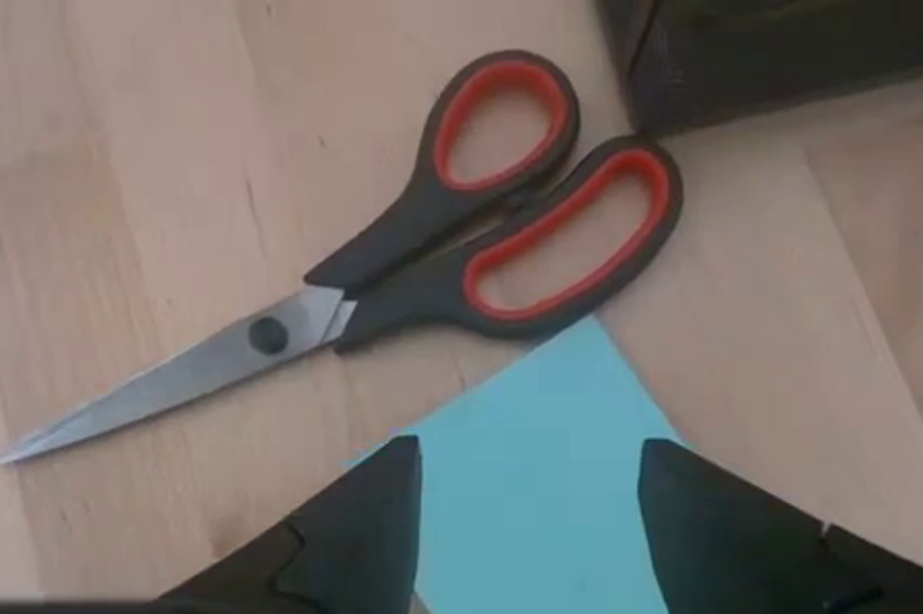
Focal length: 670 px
hand-cam up/down offset from the tool axis to the scissors - Up: 13mm.
fingers to the scissors forward along the tool axis - 79mm.
the scissors left-right relation to gripper - Left.
